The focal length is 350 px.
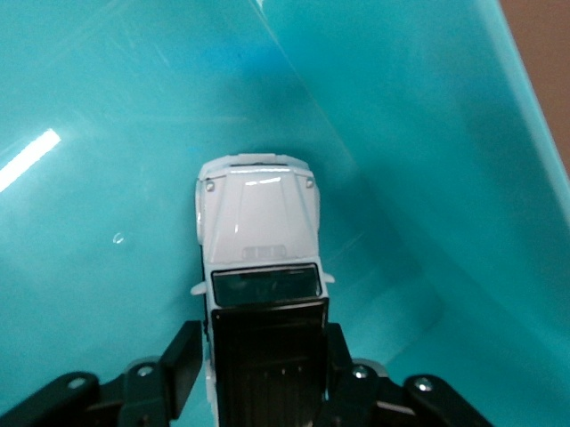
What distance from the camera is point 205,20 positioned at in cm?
14.5

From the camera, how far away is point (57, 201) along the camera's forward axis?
0.483 ft

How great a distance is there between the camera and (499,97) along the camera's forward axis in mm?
80

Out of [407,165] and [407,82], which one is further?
[407,165]

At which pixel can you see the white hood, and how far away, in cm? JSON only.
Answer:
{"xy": [258, 210], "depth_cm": 13.2}

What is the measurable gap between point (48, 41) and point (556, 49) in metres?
0.244

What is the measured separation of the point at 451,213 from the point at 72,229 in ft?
0.522

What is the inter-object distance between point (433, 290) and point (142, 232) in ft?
0.534

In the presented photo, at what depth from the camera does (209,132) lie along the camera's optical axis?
0.155 metres

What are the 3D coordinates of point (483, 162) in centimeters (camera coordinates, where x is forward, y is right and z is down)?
(9.9, 5.7, -1.5)

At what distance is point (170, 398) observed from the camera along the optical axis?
12.0 cm

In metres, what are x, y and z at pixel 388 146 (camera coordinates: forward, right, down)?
(0.136, 0.040, -0.027)

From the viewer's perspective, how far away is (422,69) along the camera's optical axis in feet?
0.311

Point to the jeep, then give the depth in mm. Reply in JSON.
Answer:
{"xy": [258, 294], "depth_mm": 125}

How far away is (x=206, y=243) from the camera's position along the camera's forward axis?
5.15 inches

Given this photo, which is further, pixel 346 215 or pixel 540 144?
pixel 346 215

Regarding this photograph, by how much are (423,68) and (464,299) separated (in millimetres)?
126

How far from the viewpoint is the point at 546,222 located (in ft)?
0.310

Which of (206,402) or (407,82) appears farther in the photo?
(206,402)
